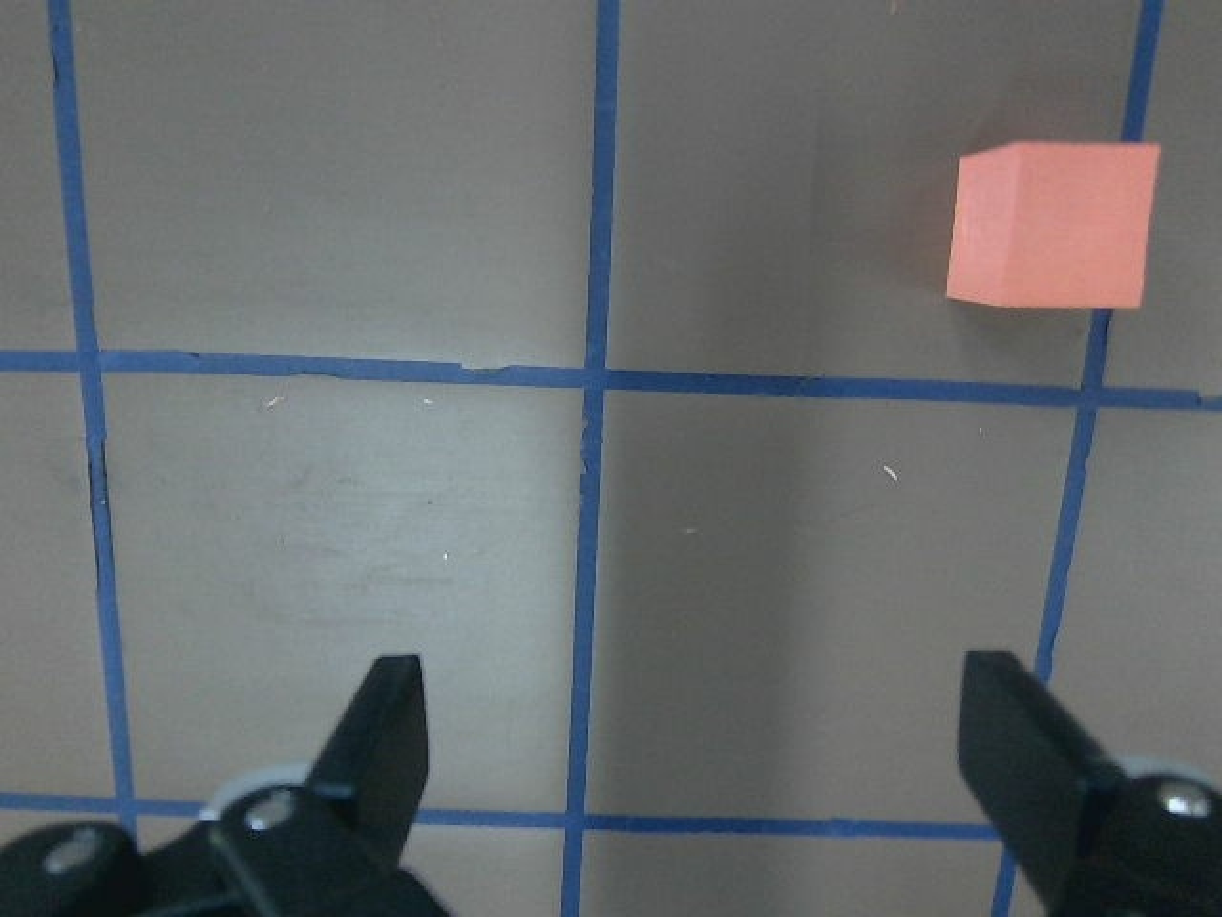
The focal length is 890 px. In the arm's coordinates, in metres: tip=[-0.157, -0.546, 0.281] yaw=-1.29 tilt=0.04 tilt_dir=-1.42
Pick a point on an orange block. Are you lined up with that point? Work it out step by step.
Orange block: pixel (1051, 214)
Spot straight below the gripper: (643, 415)
Offset right in the image ≈ 0.161 m
Offset up in the image ≈ 0.088 m
Image right, in the arm's axes = (cos(yaw), sin(yaw)) = (cos(-1.29), sin(-1.29)) = (0.277, -0.961)
Image up, in the arm's axes = (-sin(yaw), cos(yaw)) = (0.961, 0.277)
Move = offset right × image right + offset up × image up = 0.161 × (0.277, -0.961) + 0.088 × (0.961, 0.277) = (0.129, -0.130) m
New position = tip + move = (-0.157, -0.546) + (0.129, -0.130) = (-0.028, -0.676) m
Distance to move = √(0.129² + (-0.130)²) = 0.183 m
Lined up (within 0.02 m)? 0.183 ≥ 0.02, so no
